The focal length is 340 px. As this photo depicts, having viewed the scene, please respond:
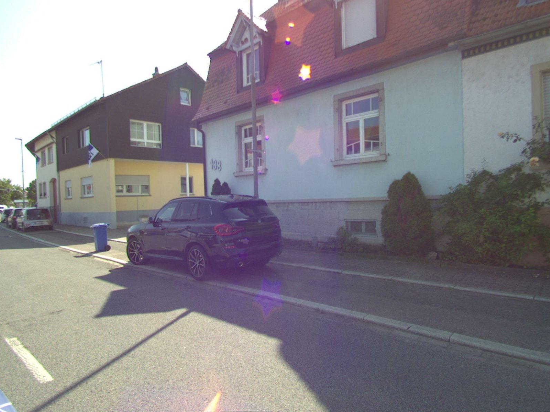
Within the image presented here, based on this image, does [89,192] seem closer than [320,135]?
No

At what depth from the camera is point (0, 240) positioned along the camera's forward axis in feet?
54.9

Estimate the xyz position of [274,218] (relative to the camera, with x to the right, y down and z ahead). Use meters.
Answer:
(-0.02, 0.25, 6.90)

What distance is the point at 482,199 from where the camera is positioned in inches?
289

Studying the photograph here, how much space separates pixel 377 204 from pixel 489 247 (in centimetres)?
274

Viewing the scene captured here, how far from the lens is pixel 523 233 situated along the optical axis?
6604mm

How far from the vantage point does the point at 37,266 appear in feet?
29.3

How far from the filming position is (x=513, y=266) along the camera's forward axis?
22.3ft

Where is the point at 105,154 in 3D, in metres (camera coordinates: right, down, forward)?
(-10.12, -2.98, 19.71)

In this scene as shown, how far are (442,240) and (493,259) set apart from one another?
1.22 meters

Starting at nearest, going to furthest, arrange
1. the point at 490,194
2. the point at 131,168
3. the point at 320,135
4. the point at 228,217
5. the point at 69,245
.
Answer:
the point at 228,217 < the point at 490,194 < the point at 320,135 < the point at 69,245 < the point at 131,168

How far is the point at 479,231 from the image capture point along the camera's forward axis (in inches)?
273

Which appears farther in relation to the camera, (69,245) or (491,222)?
(69,245)

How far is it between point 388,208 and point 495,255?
2.22 meters

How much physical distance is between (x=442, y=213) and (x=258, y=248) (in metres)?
3.99

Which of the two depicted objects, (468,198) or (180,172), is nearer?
(468,198)

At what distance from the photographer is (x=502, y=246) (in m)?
6.79

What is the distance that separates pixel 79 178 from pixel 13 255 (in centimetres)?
1306

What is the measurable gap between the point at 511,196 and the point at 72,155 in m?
25.3

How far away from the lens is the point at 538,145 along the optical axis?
668cm

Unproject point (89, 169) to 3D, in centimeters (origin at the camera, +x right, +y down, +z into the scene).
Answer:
(-1213, -234, 2154)

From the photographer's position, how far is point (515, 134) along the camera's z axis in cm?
710

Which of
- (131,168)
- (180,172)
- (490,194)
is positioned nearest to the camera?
(490,194)
